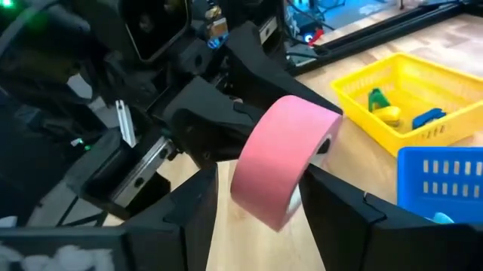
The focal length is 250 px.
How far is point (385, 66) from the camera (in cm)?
35.6
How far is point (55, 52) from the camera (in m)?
0.150
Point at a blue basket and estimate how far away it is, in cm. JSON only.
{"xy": [440, 174], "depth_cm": 21.9}
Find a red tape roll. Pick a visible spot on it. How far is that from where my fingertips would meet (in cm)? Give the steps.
Where the fingertips would meet: pixel (263, 176), depth ≈ 10.9 cm
Red tape roll: pixel (297, 124), depth ≈ 9.9 cm
Ahead = object depth - fingertip depth = 9.9 - 10.9 = -1.0 cm
Right of the fingertips ≈ 1.3 cm
Down from the fingertips ≈ -2.2 cm
Distance = sqrt(ahead^2 + right^2 + down^2) = sqrt((-1.0)^2 + 1.3^2 + (-2.2)^2) = 2.7 cm
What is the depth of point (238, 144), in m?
0.147
